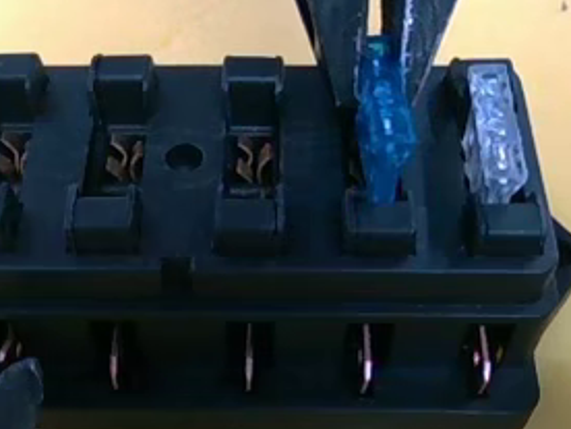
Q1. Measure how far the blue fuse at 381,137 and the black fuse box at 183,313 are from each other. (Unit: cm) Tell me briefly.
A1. ~3.0 centimeters

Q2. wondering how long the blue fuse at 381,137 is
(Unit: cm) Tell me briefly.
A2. 2.0 centimeters.

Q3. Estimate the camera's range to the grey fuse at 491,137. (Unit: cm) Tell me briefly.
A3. About 9.4 centimeters.

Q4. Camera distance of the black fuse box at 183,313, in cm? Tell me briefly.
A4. Maybe 9.8 centimeters.

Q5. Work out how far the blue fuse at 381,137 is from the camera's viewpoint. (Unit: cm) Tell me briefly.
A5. Its depth is about 9.1 centimeters.

